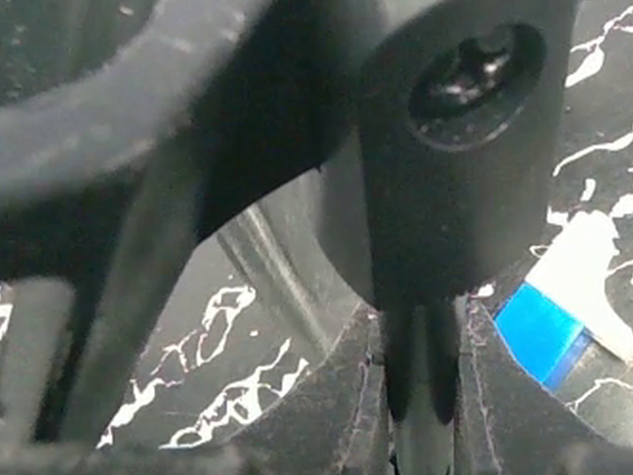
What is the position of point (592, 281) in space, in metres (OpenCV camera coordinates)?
(0.124, 0.020, 0.323)

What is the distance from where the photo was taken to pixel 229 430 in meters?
0.39

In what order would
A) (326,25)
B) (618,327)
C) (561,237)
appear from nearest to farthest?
(326,25) → (618,327) → (561,237)

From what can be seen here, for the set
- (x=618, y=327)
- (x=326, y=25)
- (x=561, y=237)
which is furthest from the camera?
(x=561, y=237)

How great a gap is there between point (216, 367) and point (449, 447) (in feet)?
0.94

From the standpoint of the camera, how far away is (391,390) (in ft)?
0.38

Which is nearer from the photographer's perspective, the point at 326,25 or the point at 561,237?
the point at 326,25

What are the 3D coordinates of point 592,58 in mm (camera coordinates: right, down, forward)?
(137, -90, 357)

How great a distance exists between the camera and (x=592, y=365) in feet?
1.04

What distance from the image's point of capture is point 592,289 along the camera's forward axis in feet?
1.05

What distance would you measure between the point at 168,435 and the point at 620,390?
0.746ft

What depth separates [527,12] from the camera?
0.07 m

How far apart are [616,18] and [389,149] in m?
0.33

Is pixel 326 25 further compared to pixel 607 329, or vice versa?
pixel 607 329

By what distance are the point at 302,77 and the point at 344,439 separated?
0.128 ft

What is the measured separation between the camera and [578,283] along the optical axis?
0.32m

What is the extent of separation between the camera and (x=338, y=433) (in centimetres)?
8.4

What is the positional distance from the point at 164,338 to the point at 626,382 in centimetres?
24.0

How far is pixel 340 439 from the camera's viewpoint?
0.08 m

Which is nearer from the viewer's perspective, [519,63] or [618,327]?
[519,63]

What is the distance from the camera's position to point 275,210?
204 millimetres

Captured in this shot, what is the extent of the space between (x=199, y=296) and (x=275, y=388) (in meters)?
0.07

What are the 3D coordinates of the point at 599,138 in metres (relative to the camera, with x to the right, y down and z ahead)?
(0.136, -0.048, 0.343)
